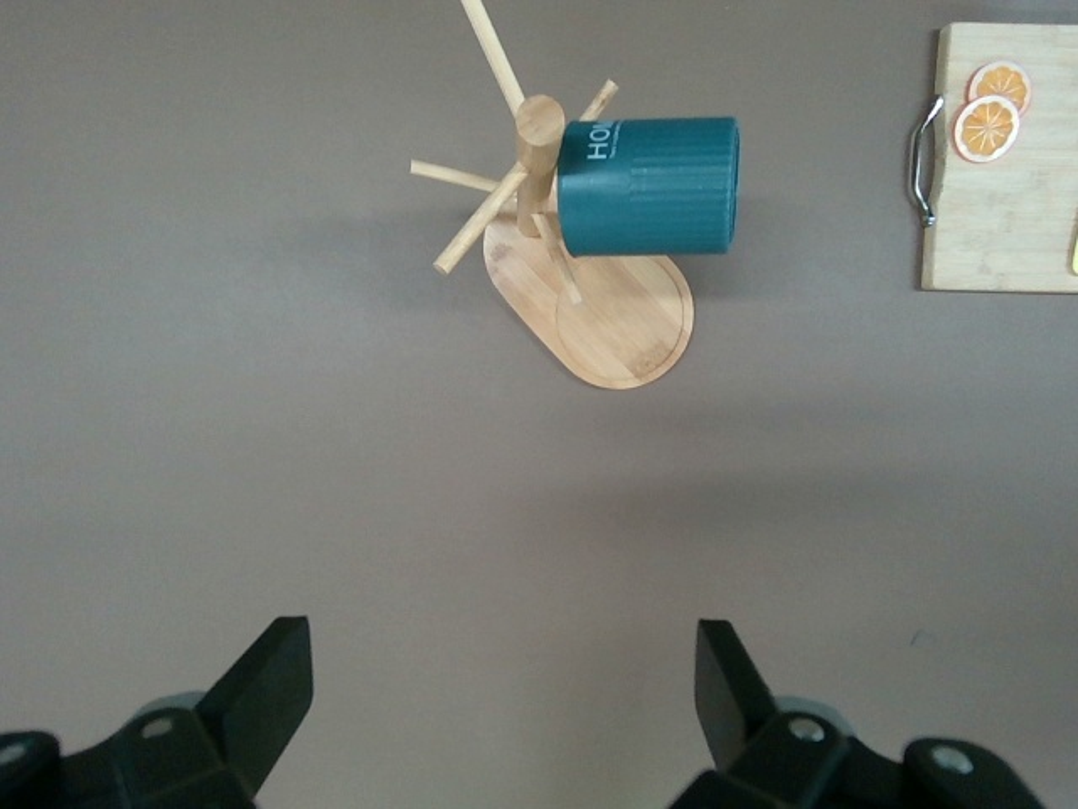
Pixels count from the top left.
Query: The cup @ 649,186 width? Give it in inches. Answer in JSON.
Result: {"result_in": 3.9}
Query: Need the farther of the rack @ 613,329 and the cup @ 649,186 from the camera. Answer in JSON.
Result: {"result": "rack"}
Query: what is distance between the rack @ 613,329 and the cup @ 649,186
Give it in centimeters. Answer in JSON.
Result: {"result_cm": 25.8}
